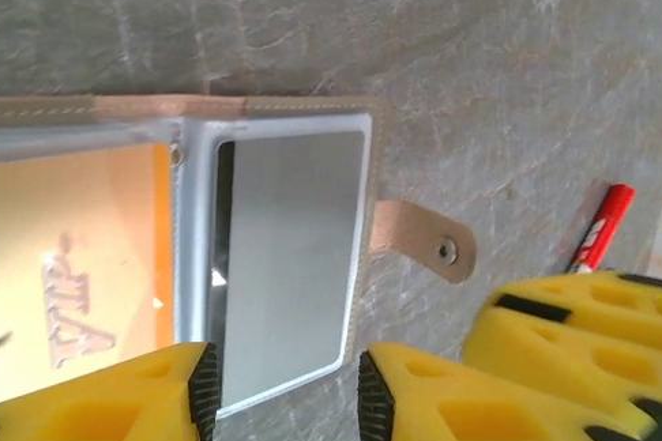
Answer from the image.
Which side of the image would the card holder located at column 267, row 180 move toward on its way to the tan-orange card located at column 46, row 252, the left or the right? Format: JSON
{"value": "left"}

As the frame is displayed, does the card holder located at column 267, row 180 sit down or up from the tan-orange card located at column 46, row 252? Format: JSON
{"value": "up"}

